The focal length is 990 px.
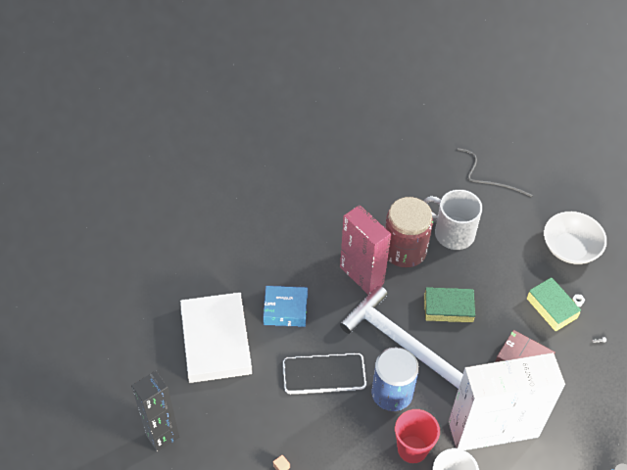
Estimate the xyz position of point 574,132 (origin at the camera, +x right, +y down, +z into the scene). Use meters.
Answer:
(0.569, -0.223, 2.155)

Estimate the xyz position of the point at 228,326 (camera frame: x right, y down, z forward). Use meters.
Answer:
(-0.157, 0.169, 1.829)

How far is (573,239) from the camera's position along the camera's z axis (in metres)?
1.986

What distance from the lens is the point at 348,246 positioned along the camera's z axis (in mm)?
1858

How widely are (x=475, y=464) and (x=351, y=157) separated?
0.750 m

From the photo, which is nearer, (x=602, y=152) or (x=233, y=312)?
(x=233, y=312)

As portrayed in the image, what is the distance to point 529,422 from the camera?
1680mm

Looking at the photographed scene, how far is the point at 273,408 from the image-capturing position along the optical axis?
5.799ft

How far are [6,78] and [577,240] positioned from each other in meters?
1.293

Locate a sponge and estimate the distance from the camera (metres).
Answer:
[554, 304], 1.868 metres

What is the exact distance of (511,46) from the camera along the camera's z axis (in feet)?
7.559

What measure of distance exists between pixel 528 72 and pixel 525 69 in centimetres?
1.3

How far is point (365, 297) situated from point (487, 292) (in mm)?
236

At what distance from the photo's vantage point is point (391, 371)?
5.548 feet

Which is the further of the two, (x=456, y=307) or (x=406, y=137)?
(x=406, y=137)

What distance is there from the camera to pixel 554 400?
63.91 inches

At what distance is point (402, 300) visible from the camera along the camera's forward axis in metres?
1.902

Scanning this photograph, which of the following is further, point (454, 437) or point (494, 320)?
point (494, 320)
